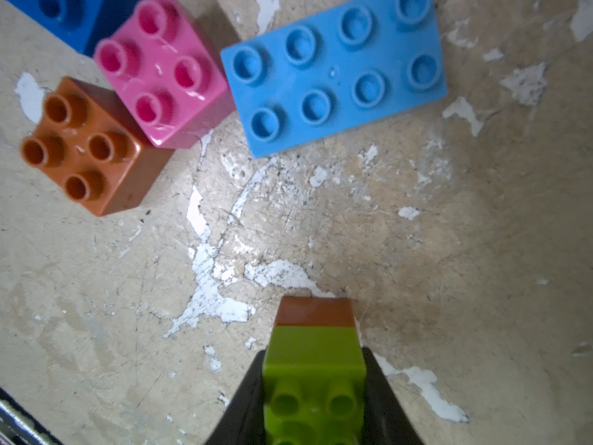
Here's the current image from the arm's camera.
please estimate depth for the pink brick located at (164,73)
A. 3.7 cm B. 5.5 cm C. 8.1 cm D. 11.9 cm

C

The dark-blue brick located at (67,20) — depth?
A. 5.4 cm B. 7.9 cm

B

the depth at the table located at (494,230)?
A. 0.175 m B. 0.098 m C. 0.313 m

B

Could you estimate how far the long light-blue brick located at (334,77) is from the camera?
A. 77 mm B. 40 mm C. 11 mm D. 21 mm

A

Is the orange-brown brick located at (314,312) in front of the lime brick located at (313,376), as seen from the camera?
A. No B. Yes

A

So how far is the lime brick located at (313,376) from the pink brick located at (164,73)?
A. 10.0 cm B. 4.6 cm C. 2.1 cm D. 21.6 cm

A

